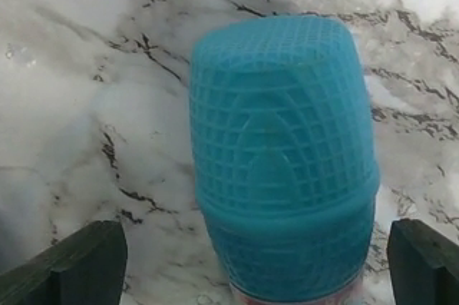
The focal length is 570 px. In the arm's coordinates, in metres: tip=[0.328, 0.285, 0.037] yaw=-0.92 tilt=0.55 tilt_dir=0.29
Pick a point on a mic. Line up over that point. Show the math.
Mic: pixel (280, 109)
Going straight down, the gripper lands at: (256, 233)
Gap right in the picture: about 0.001 m
Gap up in the picture: about 0.041 m
Picture right, in the arm's axes = (cos(yaw), sin(yaw)) = (cos(-0.92), sin(-0.92)) = (0.606, -0.796)
Picture up, in the arm's axes = (-sin(yaw), cos(yaw)) = (0.796, 0.606)
Move = gap right * picture right + gap up * picture up = 0.001 * (0.606, -0.796) + 0.041 * (0.796, 0.606) = (0.033, 0.024) m
New position = tip + move = (0.328, 0.285) + (0.033, 0.024) = (0.361, 0.309) m
Distance to move = sqrt(0.033^2 + 0.024^2) = 0.041 m
Already lined up (within 0.02 m)? 0.041 >= 0.02, so no
